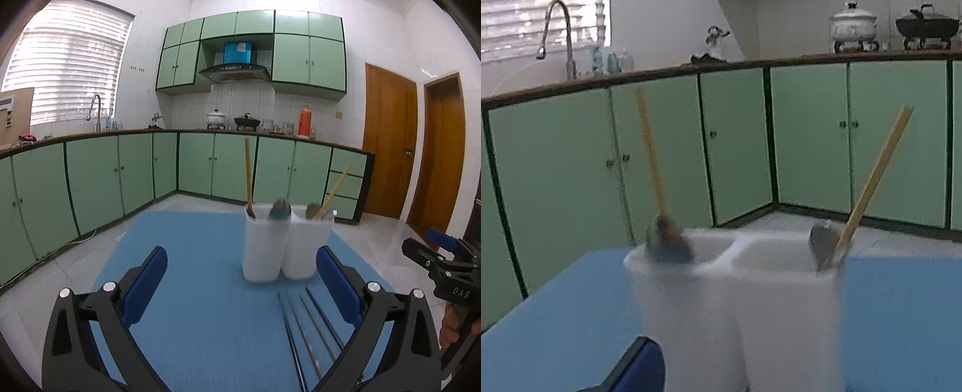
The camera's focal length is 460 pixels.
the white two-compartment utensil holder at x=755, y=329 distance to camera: 0.28m.
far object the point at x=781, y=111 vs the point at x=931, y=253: The point at x=781, y=111.
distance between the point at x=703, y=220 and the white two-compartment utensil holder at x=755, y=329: 1.76m.
